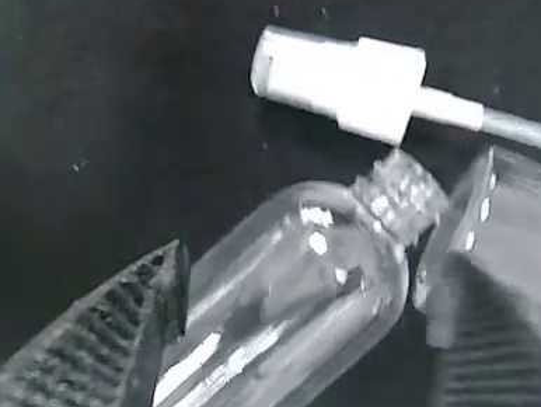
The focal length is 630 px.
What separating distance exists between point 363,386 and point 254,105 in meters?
0.083

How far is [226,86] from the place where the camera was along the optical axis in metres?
0.179

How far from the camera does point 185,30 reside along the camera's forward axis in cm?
18.0

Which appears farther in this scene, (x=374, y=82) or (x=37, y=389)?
(x=374, y=82)

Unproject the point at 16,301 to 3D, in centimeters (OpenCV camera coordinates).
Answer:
(-7.4, 2.8, 18.4)

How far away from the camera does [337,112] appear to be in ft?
0.543

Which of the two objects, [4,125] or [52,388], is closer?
[52,388]

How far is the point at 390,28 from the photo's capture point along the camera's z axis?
0.574 ft

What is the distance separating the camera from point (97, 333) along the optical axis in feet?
0.341

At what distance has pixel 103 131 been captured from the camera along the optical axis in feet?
0.596

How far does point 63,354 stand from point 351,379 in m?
0.100

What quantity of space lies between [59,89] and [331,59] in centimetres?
8.0

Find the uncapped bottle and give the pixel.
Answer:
[276, 327]

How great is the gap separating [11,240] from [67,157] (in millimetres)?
30

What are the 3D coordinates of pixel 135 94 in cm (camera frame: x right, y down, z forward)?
(-3.9, -3.1, 18.1)

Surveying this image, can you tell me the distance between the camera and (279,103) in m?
0.178

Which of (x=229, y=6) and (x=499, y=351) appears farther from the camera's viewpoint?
(x=229, y=6)

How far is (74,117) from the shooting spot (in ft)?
0.600
